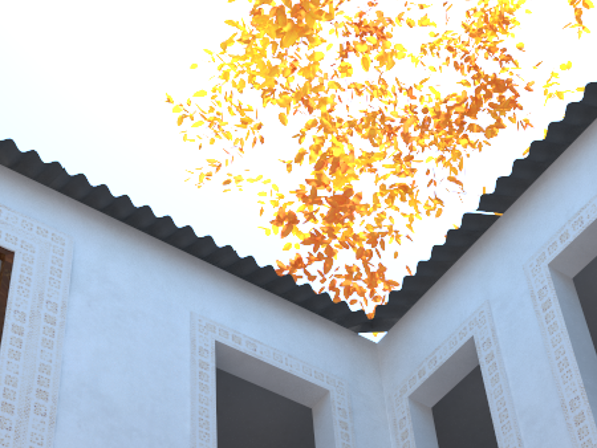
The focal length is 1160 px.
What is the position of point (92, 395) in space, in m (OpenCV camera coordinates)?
(-0.82, 0.67, 4.59)

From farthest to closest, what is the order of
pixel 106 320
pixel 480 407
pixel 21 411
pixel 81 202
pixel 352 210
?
pixel 352 210 → pixel 480 407 → pixel 81 202 → pixel 106 320 → pixel 21 411

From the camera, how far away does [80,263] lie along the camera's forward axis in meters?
5.15

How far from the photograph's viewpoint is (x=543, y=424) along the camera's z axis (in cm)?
470

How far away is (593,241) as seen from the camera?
5.11 m

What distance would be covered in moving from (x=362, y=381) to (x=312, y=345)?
0.32 meters

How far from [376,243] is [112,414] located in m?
5.93

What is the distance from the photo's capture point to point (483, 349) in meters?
5.28

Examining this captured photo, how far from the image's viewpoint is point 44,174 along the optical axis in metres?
5.43

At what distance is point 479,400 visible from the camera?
6448 millimetres

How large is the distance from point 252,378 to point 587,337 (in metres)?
1.54

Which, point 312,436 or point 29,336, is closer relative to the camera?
point 29,336

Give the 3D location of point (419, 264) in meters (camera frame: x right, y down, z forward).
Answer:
(0.59, 0.20, 5.81)

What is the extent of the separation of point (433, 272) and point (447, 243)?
240 millimetres

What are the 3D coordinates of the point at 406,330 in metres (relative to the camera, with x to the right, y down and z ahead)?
(0.55, 0.53, 5.93)

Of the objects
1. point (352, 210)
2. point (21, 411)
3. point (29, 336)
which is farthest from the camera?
point (352, 210)

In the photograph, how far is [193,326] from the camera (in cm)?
529

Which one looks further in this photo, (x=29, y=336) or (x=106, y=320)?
(x=106, y=320)

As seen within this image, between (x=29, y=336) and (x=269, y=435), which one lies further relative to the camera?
(x=269, y=435)

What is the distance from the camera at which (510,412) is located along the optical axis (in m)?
4.90

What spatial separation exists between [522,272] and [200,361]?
1.48 meters

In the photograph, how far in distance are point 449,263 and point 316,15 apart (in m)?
3.57

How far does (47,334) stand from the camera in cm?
468
